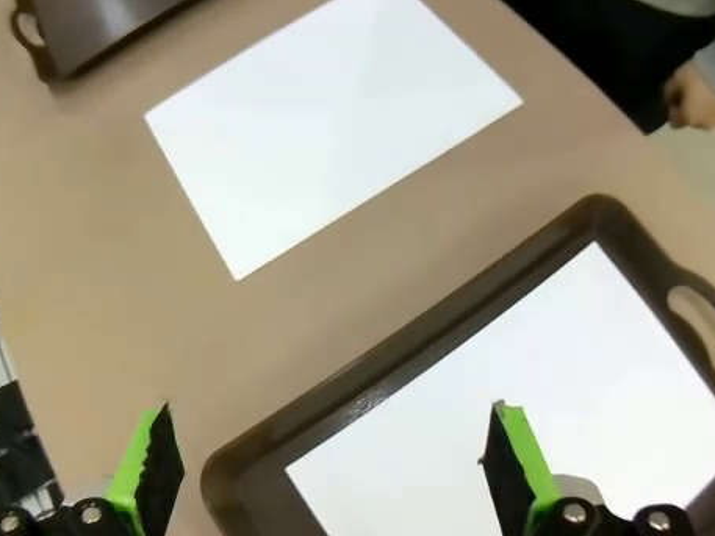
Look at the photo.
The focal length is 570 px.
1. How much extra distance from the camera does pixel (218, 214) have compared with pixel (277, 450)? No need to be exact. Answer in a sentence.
Pixel (218, 214) sits 8 centimeters further back.
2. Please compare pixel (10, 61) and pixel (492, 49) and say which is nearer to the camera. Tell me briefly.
Pixel (492, 49), by the look of it.
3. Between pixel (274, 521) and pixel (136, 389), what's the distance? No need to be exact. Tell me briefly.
Close to 16 centimeters.
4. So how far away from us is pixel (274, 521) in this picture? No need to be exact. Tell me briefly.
Close to 39 centimeters.
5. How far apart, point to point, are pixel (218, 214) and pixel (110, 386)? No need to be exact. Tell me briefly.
Around 18 centimeters.
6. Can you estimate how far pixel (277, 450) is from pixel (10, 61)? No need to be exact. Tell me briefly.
~58 centimeters
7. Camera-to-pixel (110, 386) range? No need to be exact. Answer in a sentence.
It's roughly 44 centimeters from the lens.
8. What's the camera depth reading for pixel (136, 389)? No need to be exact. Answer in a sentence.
It's 44 centimeters away.
